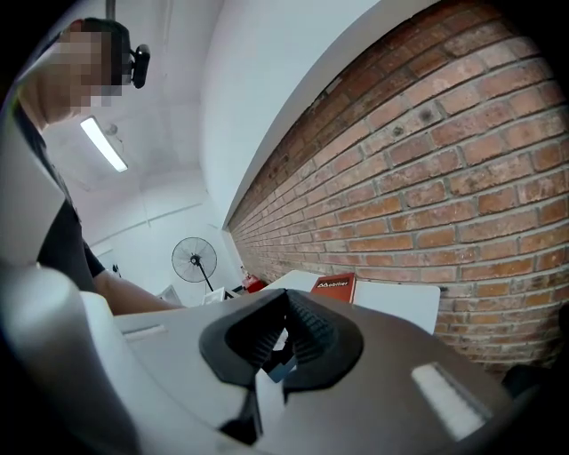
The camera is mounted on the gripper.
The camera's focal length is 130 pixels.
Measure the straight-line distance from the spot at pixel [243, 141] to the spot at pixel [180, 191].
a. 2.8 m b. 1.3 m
a. 2.8 m
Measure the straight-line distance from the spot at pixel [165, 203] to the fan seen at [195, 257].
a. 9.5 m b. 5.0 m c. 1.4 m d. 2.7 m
c. 1.4 m
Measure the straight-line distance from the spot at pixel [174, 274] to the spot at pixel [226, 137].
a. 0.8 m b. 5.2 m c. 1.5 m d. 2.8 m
d. 2.8 m
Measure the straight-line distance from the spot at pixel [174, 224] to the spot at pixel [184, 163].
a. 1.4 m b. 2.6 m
a. 1.4 m
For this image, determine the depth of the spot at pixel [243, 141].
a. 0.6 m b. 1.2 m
a. 0.6 m
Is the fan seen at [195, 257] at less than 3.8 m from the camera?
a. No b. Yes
b. Yes
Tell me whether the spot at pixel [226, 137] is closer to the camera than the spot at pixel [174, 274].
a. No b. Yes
b. Yes
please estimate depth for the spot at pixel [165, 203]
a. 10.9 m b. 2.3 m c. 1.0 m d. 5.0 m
b. 2.3 m
